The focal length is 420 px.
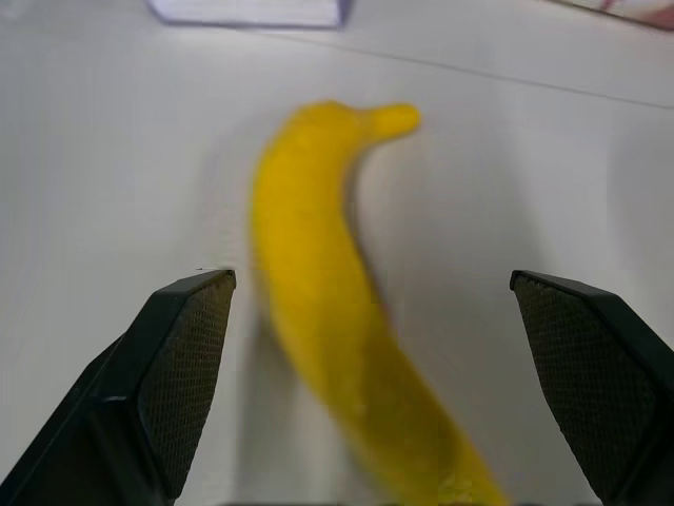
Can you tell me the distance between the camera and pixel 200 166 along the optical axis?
0.527ft

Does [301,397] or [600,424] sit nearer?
[600,424]

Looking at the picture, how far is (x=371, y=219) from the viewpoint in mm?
154

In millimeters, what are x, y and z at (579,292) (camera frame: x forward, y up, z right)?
(78, -7, 46)

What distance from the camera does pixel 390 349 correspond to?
0.114m

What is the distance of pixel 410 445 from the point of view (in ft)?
0.331

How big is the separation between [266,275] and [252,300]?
0.73 inches

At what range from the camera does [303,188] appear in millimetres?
129

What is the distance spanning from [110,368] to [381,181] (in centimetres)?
12.3

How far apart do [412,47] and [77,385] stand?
20.5 cm

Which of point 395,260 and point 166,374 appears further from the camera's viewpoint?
point 395,260

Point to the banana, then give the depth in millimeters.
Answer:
(328, 317), 113 millimeters

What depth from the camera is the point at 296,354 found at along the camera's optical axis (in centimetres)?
11.3

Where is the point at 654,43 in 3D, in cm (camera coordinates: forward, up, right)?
(21.7, 11.2, 16.7)

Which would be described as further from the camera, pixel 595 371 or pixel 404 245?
pixel 404 245

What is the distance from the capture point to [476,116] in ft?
0.602

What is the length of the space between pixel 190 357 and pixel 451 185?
0.123 metres

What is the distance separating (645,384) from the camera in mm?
60
